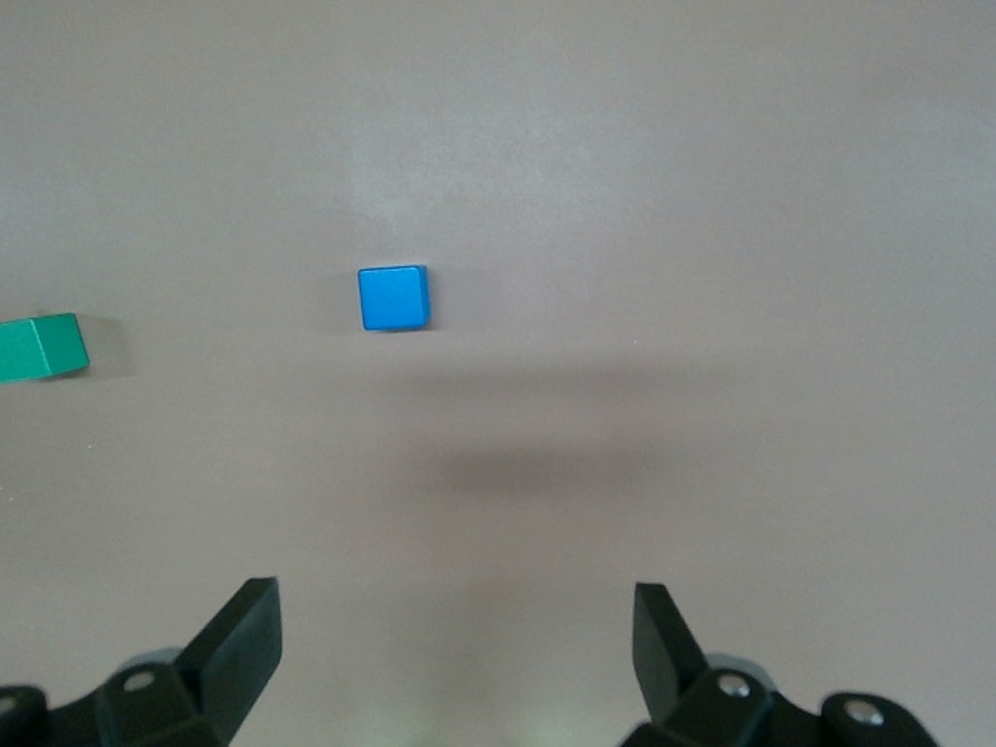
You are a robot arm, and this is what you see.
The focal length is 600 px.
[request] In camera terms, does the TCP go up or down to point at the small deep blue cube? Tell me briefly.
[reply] Up, as the camera sees it.
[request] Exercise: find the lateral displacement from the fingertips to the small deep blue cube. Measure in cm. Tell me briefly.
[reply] Estimate: 7 cm to the left.
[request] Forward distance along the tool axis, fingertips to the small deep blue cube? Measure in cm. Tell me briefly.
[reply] Approximately 34 cm.
